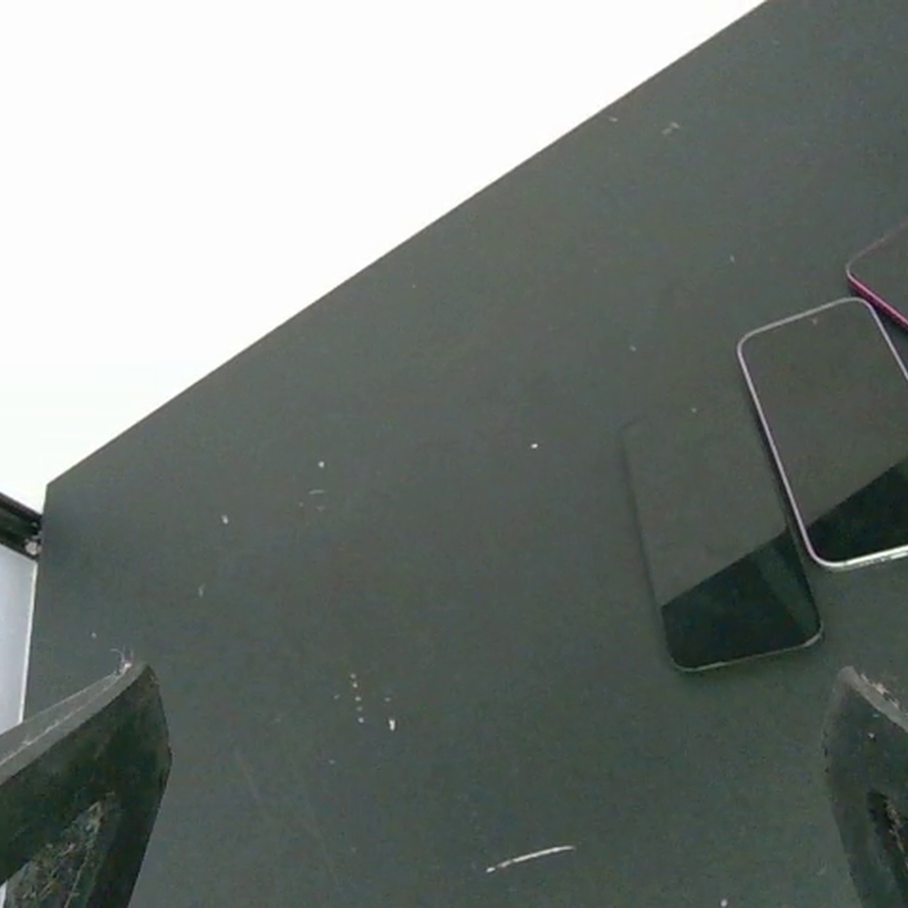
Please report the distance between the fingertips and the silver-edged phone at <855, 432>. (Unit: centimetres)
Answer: 32.1 cm
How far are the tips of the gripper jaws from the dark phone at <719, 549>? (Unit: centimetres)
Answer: 28.8 cm
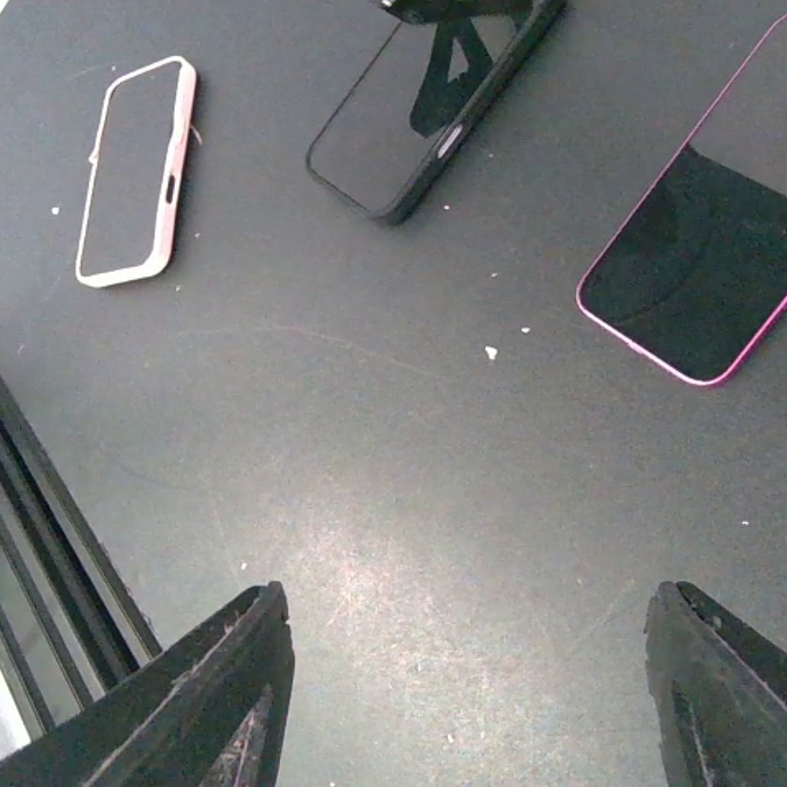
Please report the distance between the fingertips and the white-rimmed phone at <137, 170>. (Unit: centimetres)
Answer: 41.2 cm
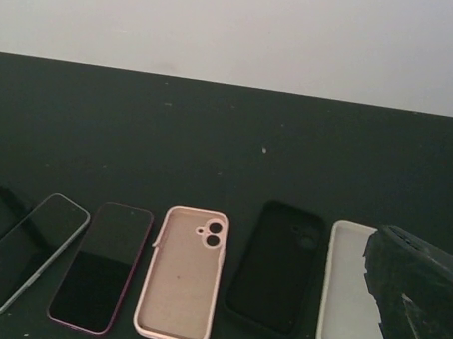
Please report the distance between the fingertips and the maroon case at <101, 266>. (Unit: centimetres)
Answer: 37.1 cm
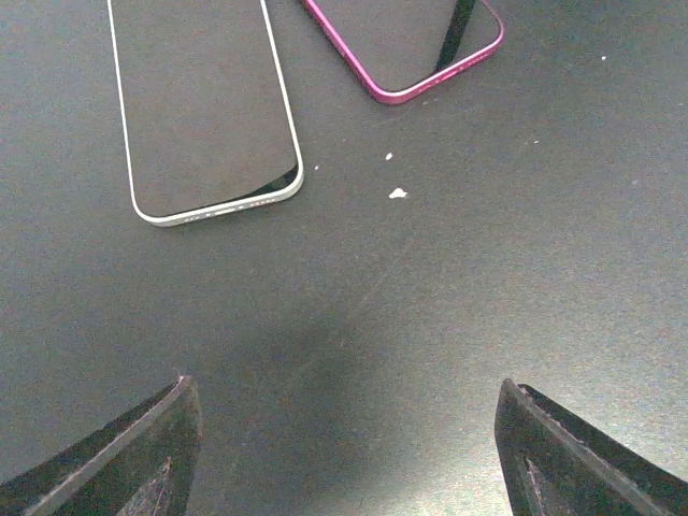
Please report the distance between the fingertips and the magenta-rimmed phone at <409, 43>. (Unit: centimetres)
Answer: 16.7 cm
